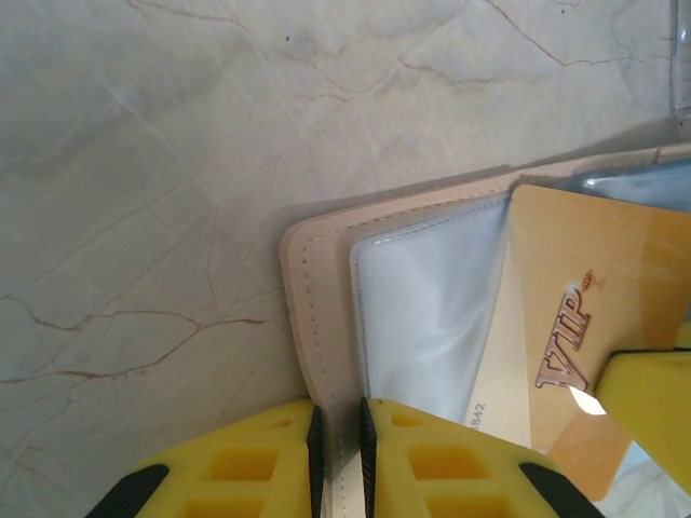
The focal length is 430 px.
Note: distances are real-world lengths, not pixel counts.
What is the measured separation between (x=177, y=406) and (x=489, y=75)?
9.0cm

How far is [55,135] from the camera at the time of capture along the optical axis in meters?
0.06

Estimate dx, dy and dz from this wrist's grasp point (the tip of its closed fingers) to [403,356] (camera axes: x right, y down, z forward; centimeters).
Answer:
(1.4, -1.4, 0.2)

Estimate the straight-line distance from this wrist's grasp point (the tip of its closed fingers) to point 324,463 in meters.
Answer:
0.01

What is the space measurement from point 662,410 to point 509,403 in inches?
1.33

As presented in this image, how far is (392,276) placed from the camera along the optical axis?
0.09 m

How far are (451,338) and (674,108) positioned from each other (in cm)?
9.5

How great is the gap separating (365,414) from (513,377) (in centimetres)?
4.9

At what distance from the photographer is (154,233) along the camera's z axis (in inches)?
2.64

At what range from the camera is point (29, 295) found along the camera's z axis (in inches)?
2.43

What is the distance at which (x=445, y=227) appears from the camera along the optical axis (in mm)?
91

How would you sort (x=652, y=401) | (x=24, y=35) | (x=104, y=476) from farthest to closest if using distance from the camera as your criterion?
1. (x=652, y=401)
2. (x=104, y=476)
3. (x=24, y=35)

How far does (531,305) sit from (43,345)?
10.2 cm

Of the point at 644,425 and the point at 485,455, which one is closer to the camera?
the point at 485,455

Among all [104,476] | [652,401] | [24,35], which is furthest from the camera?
[652,401]

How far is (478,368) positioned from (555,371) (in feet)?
0.08

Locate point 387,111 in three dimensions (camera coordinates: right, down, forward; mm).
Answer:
(9, -28, 79)

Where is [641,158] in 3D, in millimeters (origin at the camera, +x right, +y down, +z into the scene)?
(85, -29, 118)

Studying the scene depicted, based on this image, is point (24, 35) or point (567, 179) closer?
point (24, 35)

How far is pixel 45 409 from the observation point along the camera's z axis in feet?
0.22

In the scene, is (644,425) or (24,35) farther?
(644,425)

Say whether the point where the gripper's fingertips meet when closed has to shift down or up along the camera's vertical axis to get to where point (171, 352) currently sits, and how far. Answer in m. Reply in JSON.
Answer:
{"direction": "up", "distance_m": 0.019}

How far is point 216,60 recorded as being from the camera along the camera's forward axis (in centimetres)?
6.4

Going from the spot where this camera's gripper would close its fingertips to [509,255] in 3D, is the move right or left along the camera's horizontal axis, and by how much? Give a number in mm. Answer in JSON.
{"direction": "right", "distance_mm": 40}

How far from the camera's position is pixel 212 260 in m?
0.07

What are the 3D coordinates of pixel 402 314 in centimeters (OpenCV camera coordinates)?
(1.4, 1.2, 9.2)

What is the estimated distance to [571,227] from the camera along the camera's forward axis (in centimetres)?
10.0
